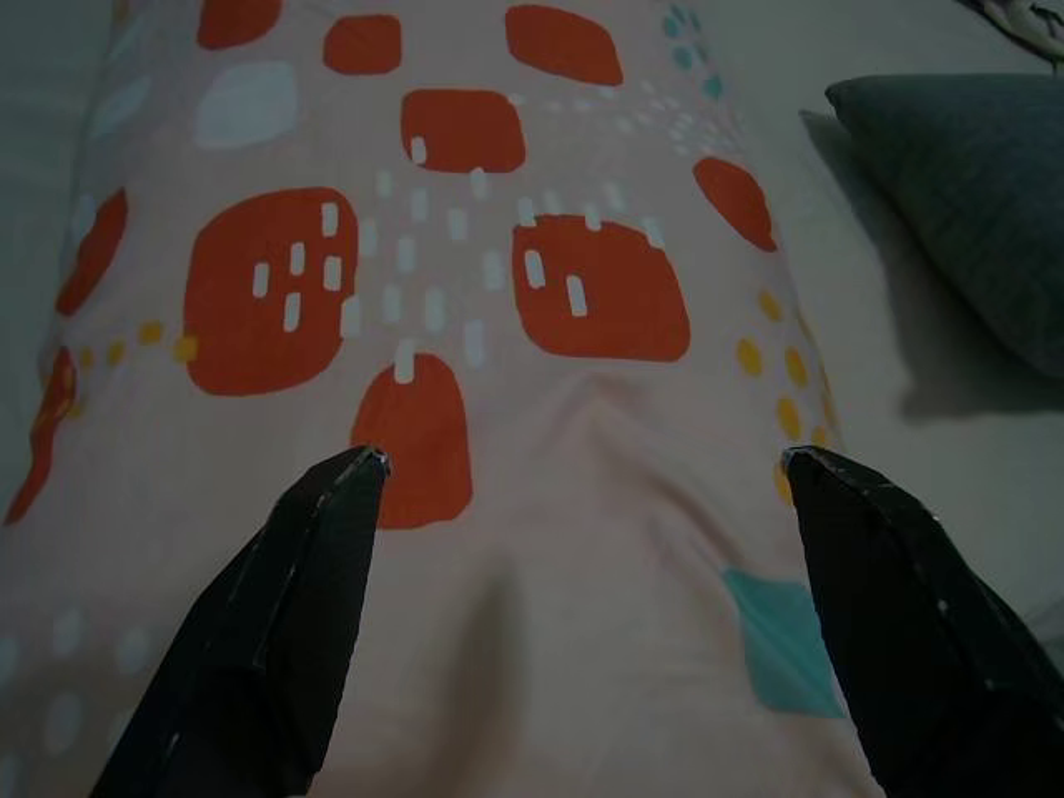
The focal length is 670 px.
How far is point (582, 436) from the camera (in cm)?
22.2
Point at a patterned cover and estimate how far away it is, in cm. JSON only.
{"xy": [499, 300], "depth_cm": 23.9}
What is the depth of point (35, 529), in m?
0.218
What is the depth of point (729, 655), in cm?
21.5
